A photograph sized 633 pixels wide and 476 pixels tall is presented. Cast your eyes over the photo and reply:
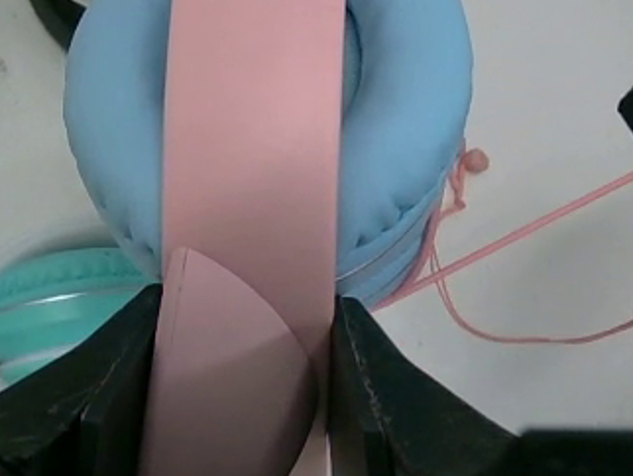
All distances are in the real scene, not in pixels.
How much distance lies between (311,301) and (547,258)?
17.05 inches

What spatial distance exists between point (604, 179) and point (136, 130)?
508 mm

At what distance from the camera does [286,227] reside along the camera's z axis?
12.3cm

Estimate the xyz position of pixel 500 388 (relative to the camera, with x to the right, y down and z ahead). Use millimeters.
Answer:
(112, 92, 478)

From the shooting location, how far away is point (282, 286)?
123 millimetres

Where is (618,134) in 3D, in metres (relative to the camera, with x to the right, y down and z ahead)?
(0.231, -0.079, 0.601)

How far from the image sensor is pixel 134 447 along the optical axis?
0.104m

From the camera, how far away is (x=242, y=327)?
0.121m

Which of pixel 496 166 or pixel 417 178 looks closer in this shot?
pixel 417 178

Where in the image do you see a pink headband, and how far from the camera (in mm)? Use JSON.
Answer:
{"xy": [252, 40], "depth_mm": 123}

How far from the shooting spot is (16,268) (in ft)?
1.018

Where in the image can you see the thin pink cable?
[539, 341]

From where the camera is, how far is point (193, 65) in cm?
12.3

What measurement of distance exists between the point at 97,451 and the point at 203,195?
2.02 inches

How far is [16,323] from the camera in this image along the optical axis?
303 mm

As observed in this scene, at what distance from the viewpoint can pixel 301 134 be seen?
12.3 cm

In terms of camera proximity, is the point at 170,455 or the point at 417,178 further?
the point at 417,178

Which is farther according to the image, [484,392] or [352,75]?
[484,392]
